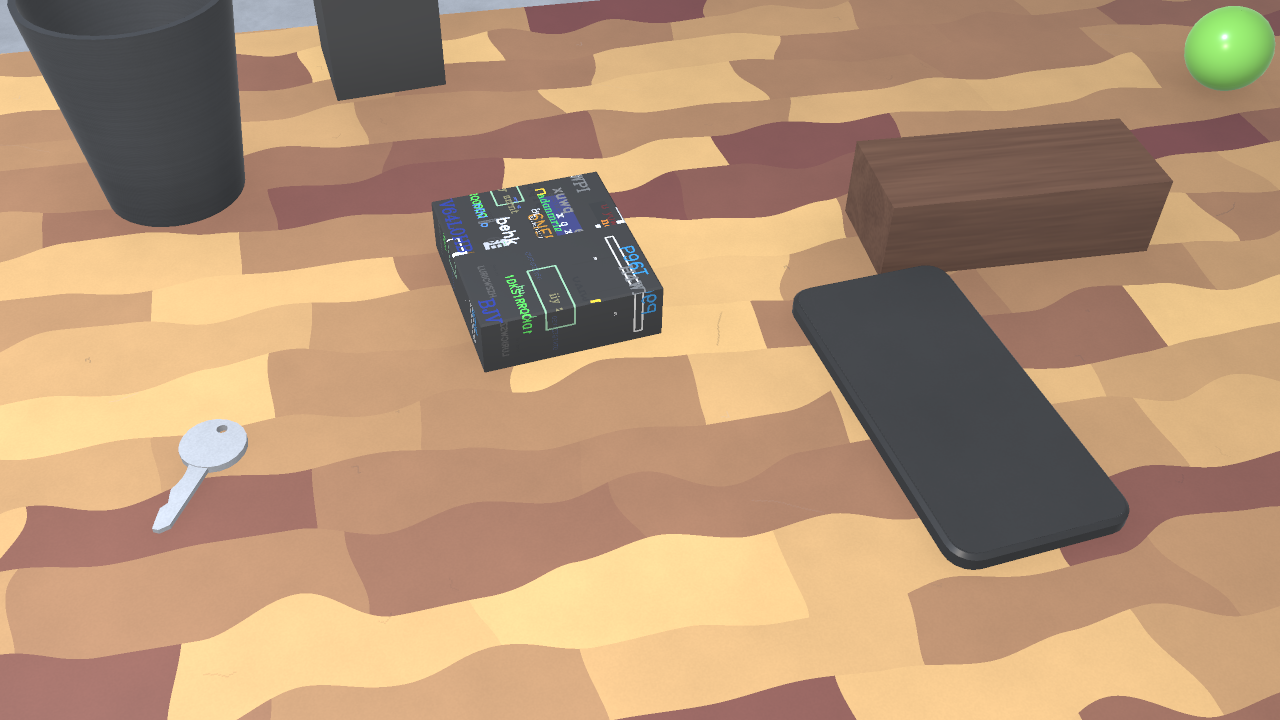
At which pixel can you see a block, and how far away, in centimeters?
(1005,196), 51.6 centimeters

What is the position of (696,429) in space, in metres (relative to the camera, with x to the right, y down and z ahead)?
(0.021, 0.026, 0.467)

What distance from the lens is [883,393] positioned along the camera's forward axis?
471mm

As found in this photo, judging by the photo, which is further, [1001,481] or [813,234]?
[813,234]

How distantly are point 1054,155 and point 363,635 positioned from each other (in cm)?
35.2

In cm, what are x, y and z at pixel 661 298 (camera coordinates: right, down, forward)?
(0.9, -2.4, 49.2)

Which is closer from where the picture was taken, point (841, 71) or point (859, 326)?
point (859, 326)

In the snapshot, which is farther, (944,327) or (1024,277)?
(1024,277)

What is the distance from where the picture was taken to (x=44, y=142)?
596mm

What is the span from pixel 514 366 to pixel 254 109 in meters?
0.233

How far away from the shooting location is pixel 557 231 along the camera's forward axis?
0.512 meters

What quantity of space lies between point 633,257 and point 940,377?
130 mm

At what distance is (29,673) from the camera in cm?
38.4

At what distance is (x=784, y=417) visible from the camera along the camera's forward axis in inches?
18.60

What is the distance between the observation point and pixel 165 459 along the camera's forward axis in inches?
17.71

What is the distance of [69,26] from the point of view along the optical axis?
532mm

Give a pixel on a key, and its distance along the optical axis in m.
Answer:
(201, 461), 0.445 m

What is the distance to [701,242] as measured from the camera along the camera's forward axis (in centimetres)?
55.0

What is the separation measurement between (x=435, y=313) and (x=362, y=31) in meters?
0.179
